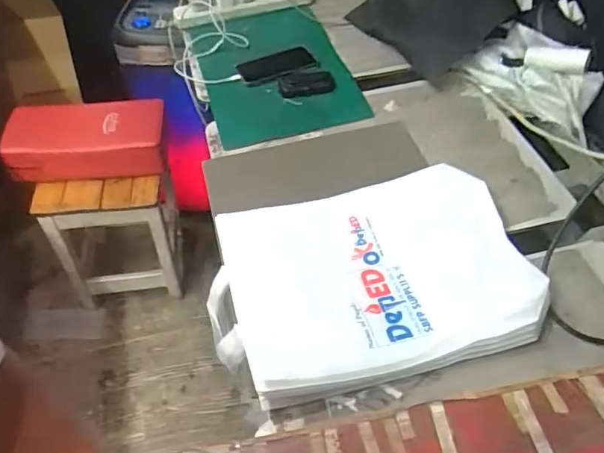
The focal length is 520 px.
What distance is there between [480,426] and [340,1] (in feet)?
3.48

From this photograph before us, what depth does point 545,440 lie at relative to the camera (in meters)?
0.48

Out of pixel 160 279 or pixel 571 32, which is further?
pixel 160 279

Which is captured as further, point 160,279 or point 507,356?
point 160,279

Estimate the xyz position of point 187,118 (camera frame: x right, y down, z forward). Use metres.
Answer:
(-0.320, -0.301, 1.434)

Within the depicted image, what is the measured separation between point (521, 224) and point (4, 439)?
0.76 m

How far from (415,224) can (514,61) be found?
16.94 inches

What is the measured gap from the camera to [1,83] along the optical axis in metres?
1.62

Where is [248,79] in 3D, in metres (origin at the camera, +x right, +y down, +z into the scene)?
(-0.112, -0.306, 1.082)

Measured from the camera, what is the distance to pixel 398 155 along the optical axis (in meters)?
1.00

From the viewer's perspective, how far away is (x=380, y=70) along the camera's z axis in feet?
3.64

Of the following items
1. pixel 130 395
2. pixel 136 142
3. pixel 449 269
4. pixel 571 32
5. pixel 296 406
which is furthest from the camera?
pixel 130 395

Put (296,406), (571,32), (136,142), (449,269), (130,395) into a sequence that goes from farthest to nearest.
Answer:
(130,395)
(136,142)
(571,32)
(449,269)
(296,406)

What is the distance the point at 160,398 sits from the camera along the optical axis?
1.42 meters

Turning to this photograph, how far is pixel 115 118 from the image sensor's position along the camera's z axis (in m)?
1.30

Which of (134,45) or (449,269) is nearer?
(449,269)

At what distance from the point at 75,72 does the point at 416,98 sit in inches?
53.38

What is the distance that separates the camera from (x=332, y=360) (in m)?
0.66

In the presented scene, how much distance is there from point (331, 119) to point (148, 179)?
560 mm

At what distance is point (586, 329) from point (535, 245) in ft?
0.46

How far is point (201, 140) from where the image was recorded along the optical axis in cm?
150.3

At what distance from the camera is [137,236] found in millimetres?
1788

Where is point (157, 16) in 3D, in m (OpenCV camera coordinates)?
(-0.389, -0.563, 1.380)
